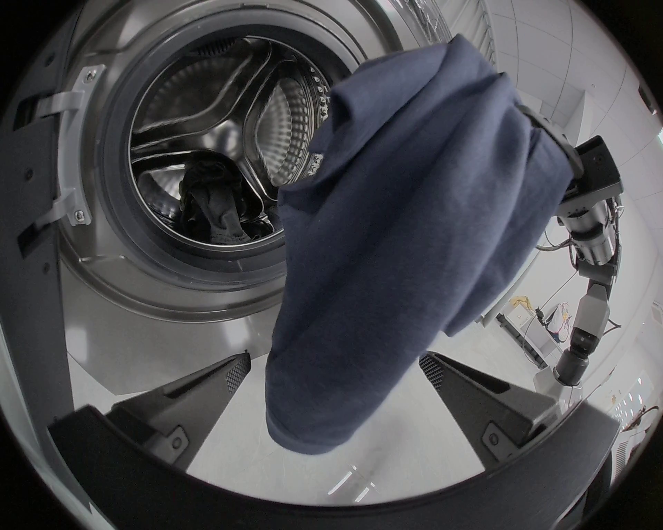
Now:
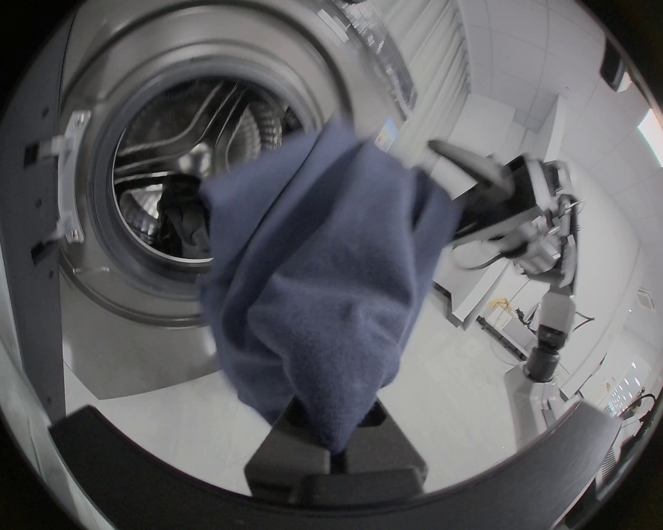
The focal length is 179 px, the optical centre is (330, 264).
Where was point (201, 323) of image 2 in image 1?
[229, 315]
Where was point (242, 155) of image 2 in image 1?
[269, 135]
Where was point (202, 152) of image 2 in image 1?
[229, 130]
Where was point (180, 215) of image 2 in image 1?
[207, 195]
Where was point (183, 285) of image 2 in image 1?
[213, 274]
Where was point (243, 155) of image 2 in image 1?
[270, 136]
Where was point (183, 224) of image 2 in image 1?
[210, 206]
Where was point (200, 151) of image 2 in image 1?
[226, 129]
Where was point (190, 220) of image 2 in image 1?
[218, 201]
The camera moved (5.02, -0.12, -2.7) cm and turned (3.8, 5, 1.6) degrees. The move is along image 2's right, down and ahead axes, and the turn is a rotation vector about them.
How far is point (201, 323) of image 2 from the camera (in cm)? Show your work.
In image 1: (229, 315)
Lens distortion: too large to triangulate
Estimated depth ~ 27.2 cm
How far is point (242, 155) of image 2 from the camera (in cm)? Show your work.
In image 1: (269, 135)
Lens distortion: too large to triangulate
Estimated depth ~ 40.8 cm
